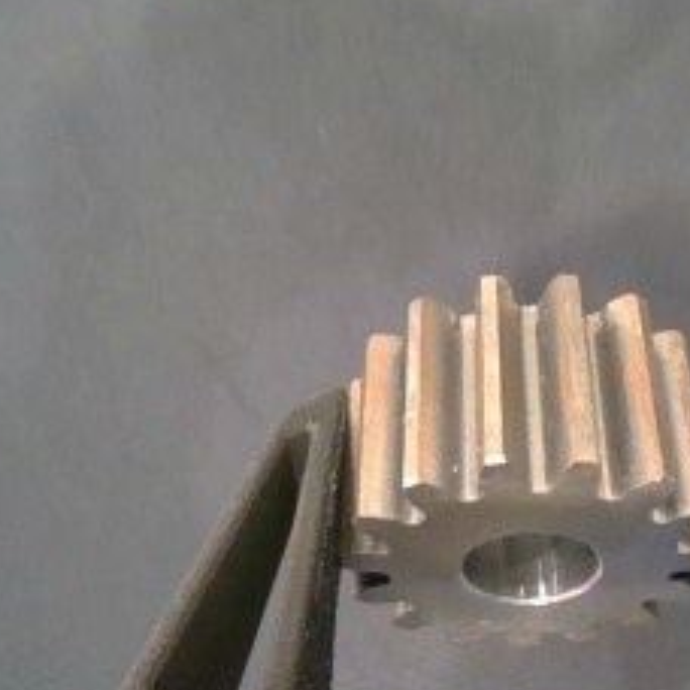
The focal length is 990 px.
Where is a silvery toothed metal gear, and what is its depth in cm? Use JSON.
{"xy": [534, 503], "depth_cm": 10.4}
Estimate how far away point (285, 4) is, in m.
0.291
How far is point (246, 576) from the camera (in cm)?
9.3
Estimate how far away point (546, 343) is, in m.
0.109
